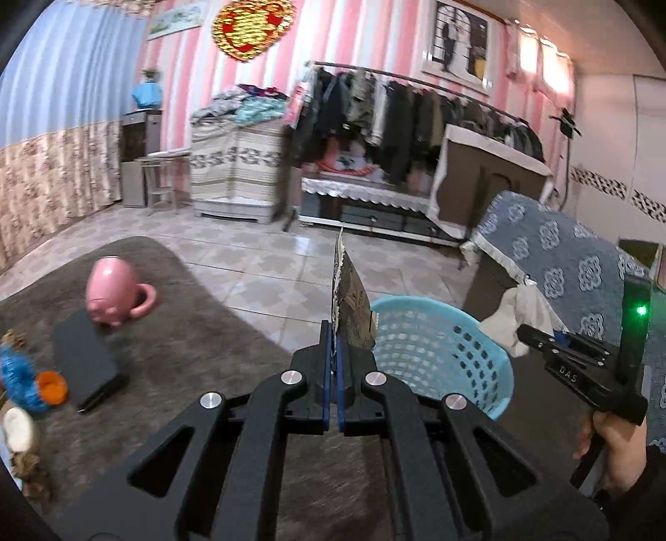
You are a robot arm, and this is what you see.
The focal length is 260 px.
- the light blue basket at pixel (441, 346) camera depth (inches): 16.7
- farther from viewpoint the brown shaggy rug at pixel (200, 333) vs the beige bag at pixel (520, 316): brown shaggy rug
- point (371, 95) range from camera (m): 1.511
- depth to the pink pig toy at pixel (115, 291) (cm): 22.8
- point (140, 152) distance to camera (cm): 185.9
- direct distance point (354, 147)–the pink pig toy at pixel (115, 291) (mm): 2165
